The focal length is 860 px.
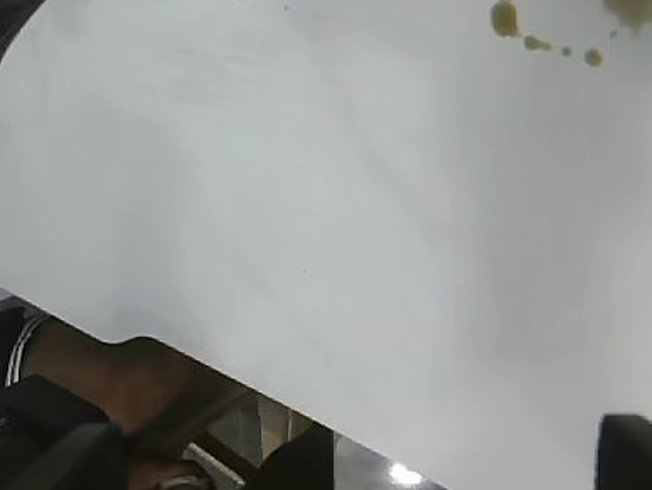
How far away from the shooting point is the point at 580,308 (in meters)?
0.326

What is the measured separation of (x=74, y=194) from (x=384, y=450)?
230 millimetres

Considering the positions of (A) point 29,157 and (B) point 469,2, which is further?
(A) point 29,157

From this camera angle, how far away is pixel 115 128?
0.459 m

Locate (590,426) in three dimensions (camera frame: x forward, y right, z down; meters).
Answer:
(0.337, 0.104, 0.072)

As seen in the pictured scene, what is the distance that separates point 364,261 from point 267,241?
57 mm

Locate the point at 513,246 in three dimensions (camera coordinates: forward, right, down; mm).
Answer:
(335, 73, 1)

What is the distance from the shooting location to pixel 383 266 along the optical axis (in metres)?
0.377

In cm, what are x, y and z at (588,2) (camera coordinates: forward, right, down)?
(29.1, 8.8, -8.1)

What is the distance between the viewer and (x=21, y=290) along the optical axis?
1.845 feet

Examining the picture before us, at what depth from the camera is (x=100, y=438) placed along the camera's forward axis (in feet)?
0.367

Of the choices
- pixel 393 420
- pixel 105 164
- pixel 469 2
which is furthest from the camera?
pixel 105 164

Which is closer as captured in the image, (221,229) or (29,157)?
(221,229)

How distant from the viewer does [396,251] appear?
370 millimetres

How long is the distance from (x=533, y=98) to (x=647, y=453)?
0.227 m

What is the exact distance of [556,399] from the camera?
34.3cm

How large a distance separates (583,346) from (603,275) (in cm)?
3.1

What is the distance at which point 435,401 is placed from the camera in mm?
381

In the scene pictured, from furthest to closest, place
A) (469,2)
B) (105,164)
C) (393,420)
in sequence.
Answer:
(105,164) > (393,420) > (469,2)

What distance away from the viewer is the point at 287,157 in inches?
15.46

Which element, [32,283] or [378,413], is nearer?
[378,413]

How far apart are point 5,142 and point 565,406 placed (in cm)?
36.2

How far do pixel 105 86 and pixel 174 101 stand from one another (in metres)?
0.050
